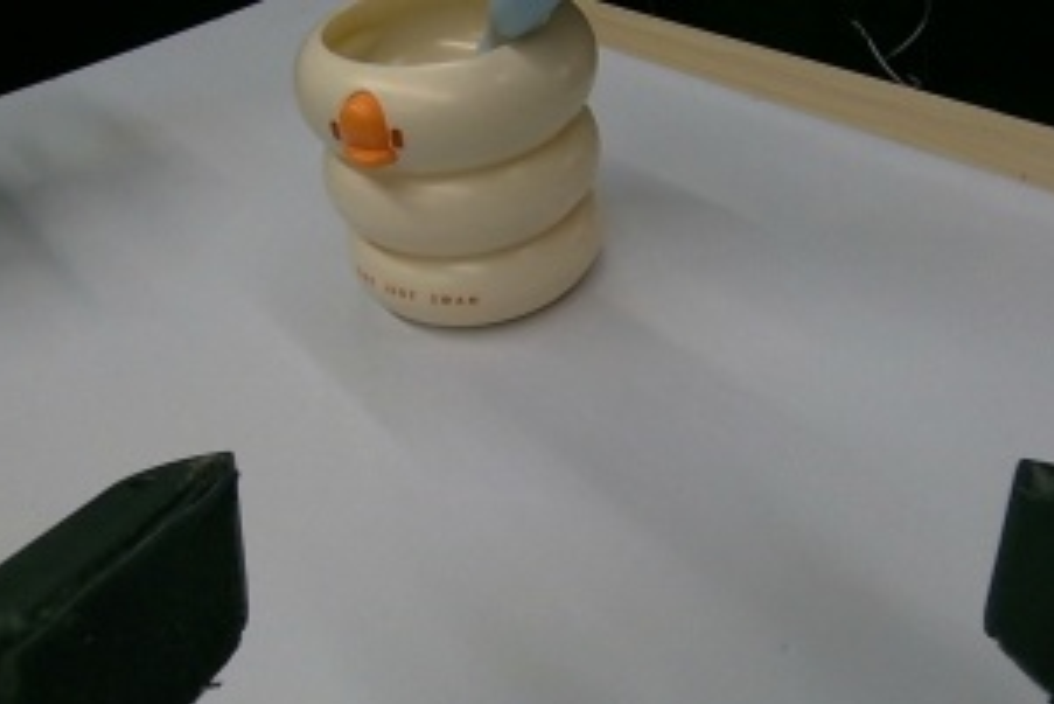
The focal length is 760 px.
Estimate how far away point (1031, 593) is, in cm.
8.0
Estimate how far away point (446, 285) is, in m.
0.271
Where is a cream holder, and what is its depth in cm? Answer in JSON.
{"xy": [453, 127], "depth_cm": 22.9}
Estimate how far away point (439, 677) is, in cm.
20.1
